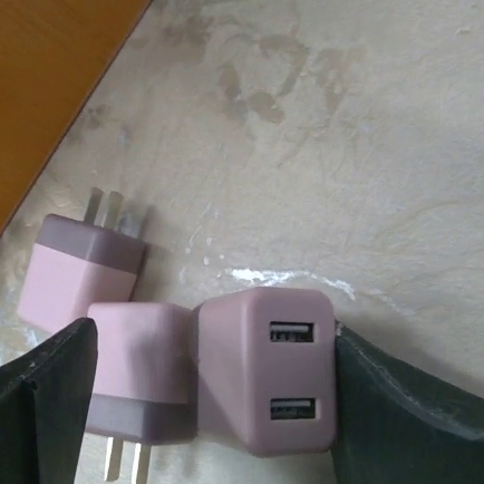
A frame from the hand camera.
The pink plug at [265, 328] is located 0.034 m from the end effector's fingertips.
